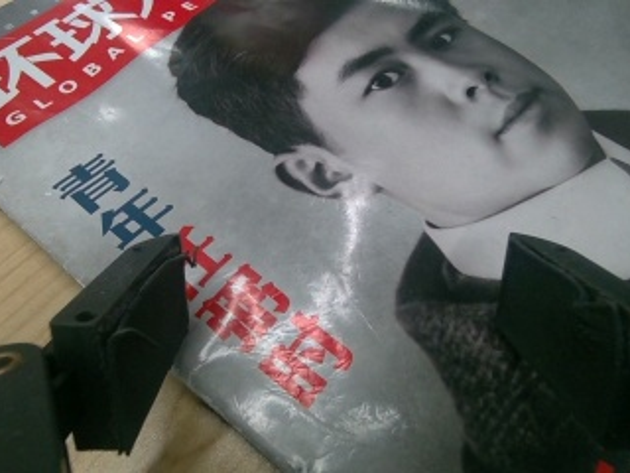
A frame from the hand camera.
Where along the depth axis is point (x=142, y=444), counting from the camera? Its depth is about 91 millimetres.
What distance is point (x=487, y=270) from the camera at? Looks like 111 millimetres.
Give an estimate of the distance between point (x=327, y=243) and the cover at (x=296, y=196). My estimate is 17 millimetres.
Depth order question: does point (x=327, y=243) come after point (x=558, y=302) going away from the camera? yes
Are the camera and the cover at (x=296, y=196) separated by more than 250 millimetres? no
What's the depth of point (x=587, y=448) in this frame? It's 85 millimetres away.
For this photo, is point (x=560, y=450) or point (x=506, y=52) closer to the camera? Point (x=560, y=450) is in front.
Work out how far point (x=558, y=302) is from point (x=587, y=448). 32 millimetres or so.
